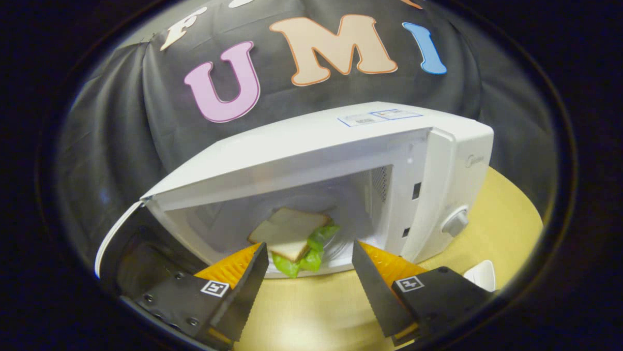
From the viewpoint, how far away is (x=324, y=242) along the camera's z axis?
26.5 cm

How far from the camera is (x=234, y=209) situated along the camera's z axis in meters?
0.352

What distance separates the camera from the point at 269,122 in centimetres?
49.4

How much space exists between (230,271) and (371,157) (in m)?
0.143

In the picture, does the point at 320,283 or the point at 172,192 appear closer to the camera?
the point at 172,192

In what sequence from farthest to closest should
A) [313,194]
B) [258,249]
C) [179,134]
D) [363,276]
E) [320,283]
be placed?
[179,134]
[313,194]
[320,283]
[258,249]
[363,276]

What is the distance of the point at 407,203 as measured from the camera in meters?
0.159

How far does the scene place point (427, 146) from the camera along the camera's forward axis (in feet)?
0.398

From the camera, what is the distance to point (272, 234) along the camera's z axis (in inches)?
10.50

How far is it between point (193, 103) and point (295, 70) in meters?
0.387

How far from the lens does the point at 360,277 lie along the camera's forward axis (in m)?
0.106

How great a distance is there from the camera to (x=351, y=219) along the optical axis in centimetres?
29.7

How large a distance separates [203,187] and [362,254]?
0.504 feet

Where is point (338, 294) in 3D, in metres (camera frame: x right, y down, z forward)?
(0.046, 0.220, 0.201)

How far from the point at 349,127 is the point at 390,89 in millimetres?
441

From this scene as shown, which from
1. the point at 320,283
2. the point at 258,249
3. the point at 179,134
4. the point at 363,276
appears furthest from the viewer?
the point at 179,134

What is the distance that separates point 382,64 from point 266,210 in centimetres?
60.0

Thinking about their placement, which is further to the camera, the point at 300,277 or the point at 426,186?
the point at 300,277

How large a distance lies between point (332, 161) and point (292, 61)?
0.462 metres

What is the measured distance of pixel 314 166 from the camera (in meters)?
0.129

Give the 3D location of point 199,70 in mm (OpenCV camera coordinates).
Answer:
(-392, -425, 365)

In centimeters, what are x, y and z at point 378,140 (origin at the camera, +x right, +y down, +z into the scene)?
(5.3, -3.1, 12.0)
